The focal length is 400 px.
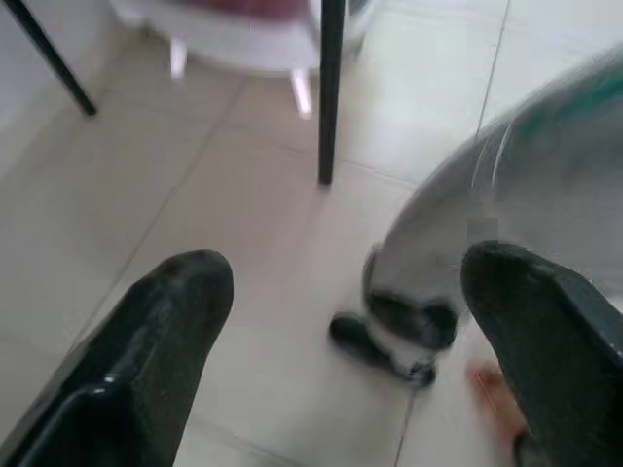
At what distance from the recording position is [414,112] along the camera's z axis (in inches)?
35.07

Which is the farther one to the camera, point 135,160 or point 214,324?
point 135,160

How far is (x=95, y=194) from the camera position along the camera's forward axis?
2.756 ft

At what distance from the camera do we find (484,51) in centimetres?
95.3

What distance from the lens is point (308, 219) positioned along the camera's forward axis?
2.623 ft

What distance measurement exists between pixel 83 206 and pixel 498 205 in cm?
87.5

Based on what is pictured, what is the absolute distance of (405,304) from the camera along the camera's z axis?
303 mm

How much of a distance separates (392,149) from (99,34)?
76.9 centimetres

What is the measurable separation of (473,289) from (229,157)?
815 mm

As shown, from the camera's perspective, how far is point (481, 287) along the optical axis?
9.5 cm

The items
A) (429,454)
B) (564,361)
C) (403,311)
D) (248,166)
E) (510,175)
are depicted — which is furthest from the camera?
(248,166)

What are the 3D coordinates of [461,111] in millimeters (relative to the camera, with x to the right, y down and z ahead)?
(330, -272, 878)

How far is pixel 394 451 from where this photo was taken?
606 millimetres

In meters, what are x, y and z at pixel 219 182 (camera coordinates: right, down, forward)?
(-0.203, -0.106, 0.838)

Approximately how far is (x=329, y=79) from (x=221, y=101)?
15.24 inches

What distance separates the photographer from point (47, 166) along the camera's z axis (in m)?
0.882

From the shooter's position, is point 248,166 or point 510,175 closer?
point 510,175

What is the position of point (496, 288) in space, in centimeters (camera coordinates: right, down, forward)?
(4.1, 1.3, 8.9)

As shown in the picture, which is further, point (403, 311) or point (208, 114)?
point (208, 114)

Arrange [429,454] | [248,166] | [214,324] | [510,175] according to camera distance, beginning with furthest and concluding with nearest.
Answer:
[248,166] → [429,454] → [510,175] → [214,324]

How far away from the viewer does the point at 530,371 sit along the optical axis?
3.02 inches

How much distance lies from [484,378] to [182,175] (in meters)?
0.697

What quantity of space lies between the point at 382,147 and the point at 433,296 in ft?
2.094
